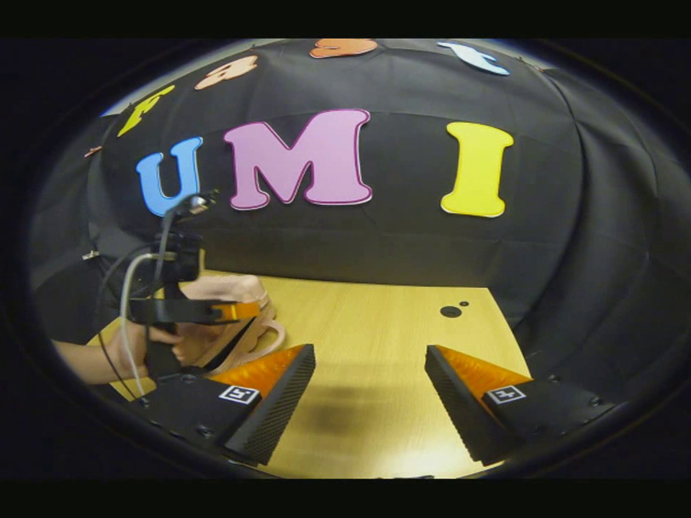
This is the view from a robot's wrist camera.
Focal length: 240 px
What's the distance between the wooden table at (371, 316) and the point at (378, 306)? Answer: 1.7in.
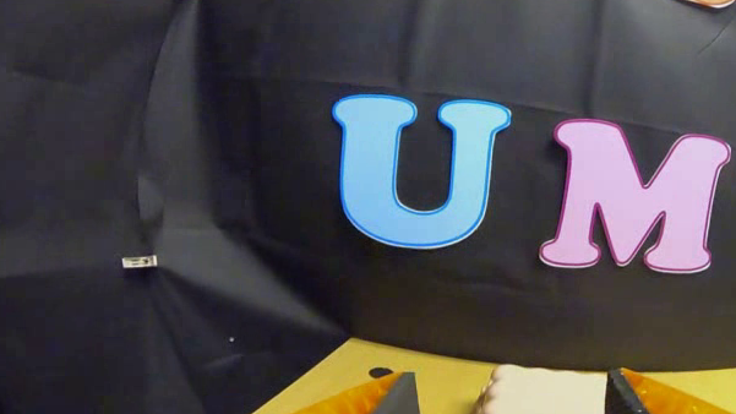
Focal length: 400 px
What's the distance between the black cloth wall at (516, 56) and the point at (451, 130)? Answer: 8.1in.
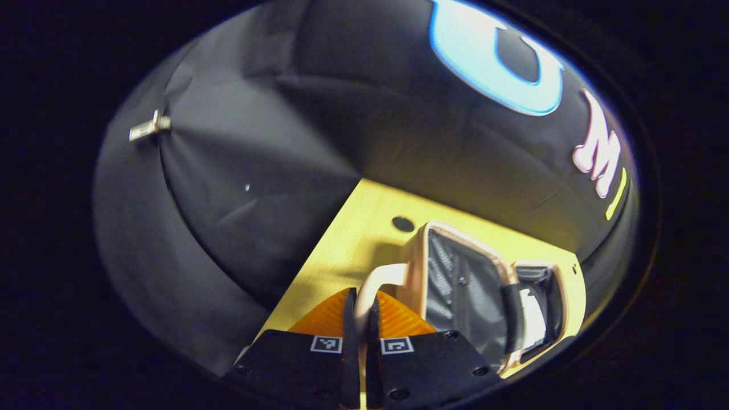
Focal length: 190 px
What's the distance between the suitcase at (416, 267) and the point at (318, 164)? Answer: 13.2in.
